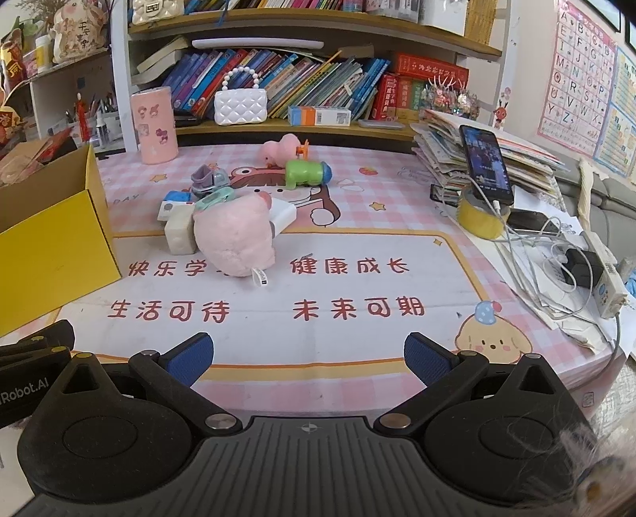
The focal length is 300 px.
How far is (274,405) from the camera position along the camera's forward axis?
8.40 inches

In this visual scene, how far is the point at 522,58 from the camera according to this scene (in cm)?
70.1

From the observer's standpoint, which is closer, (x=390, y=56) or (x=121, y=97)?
(x=121, y=97)

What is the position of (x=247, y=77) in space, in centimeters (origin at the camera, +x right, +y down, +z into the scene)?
(-14.6, -45.3, 60.6)

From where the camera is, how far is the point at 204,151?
1.997 ft

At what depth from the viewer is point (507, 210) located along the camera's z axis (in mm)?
378

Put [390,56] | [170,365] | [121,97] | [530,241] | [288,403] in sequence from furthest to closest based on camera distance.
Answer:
[390,56]
[121,97]
[530,241]
[288,403]
[170,365]

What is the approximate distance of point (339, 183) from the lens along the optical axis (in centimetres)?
50.4

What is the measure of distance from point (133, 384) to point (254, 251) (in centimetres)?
21.8

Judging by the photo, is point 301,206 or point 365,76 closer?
point 301,206

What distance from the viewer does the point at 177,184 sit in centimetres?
48.2

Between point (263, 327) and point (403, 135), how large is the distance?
2.039 feet

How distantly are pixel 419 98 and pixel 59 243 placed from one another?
0.873 m

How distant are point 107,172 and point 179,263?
428 mm

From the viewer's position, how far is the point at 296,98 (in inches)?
25.96

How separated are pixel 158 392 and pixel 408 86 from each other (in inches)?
34.32

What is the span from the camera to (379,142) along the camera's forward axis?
69.5cm

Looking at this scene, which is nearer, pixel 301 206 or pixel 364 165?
pixel 301 206

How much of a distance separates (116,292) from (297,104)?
1.998 feet

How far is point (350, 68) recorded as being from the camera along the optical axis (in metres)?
0.615

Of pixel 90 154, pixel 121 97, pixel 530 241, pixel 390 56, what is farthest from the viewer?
pixel 390 56

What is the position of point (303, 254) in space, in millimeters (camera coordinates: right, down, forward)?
(-6, -12, 353)

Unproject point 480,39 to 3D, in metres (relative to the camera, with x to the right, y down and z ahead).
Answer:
(0.439, -0.574, 0.494)
